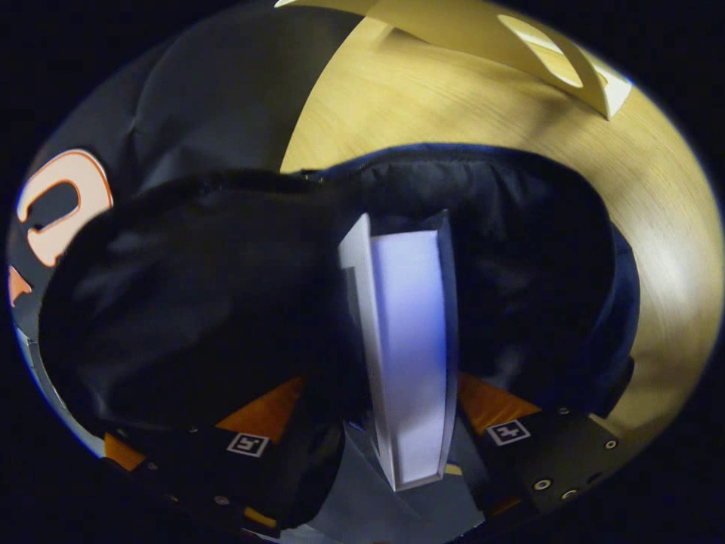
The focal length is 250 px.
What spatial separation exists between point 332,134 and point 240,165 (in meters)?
0.226

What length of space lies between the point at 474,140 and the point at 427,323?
0.631 ft

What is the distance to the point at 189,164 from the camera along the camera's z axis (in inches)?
12.28

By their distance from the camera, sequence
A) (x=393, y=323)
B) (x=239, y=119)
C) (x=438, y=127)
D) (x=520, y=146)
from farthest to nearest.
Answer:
(x=239, y=119)
(x=438, y=127)
(x=520, y=146)
(x=393, y=323)

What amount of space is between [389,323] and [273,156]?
537 millimetres

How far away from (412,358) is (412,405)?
0.024 metres

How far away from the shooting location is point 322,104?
32.8 centimetres

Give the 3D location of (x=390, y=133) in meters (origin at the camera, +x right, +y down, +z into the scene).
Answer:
(0.033, -0.185, 0.240)

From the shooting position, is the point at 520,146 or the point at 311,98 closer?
the point at 520,146

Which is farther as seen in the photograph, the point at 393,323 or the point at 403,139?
the point at 403,139

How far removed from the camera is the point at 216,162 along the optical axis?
1.182 ft

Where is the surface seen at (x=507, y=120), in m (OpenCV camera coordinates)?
(0.121, -0.144, 0.136)

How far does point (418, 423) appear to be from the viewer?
7.9cm

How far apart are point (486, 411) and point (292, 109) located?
0.555 m

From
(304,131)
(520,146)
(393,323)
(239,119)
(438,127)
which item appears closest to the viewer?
(393,323)

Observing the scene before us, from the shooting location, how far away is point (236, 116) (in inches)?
11.59

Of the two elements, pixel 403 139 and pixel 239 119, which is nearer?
pixel 403 139

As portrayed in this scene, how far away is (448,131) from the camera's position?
0.184 metres

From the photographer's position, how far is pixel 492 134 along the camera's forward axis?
153 millimetres

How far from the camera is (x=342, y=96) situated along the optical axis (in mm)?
285

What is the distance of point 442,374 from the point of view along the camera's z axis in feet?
0.261

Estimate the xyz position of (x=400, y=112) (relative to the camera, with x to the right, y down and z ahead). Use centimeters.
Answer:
(4.3, -20.7, 21.9)
